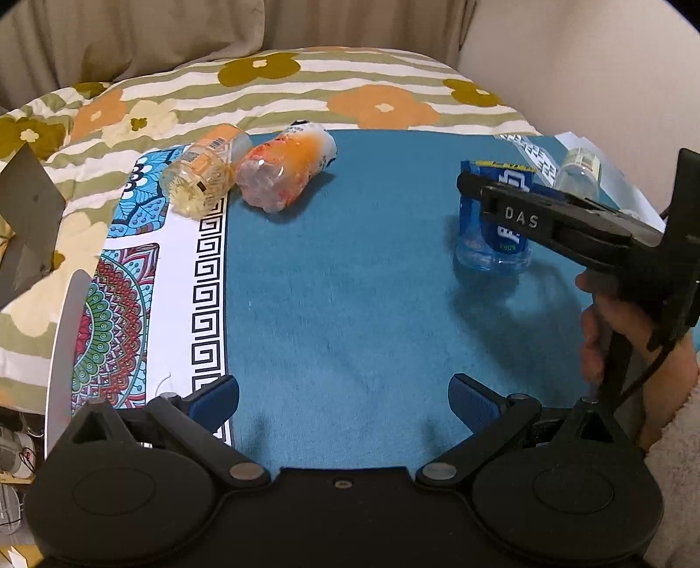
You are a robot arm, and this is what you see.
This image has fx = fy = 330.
### Determine whether the orange label seen at column 219, row 139 is located at a distance greater than 55 centimeters from the camera.
[a] Yes [b] No
b

### What's the depth to the teal cloth seen at column 350, row 284?
[a] 122 centimeters [b] 56 centimeters [c] 25 centimeters [d] 12 centimeters
c

### From where the camera stands, is the floral bedspread seen at column 306, row 92 or the orange-label cup seen at column 285, row 175 closer?
[a] the floral bedspread [b] the orange-label cup
b

### Where along the depth axis is the spot at pixel column 189, row 249, counting from the camera?
[a] 5 centimeters [b] 26 centimeters [c] 12 centimeters
b

### how much behind the spot at pixel column 318, row 299 is the spot at pixel column 216, row 110
[a] 47 centimeters [b] 25 centimeters
a

### Estimate how far from the lens the spot at pixel column 96, row 483 is.
[a] 3 centimeters [b] 2 centimeters [c] 4 centimeters
c

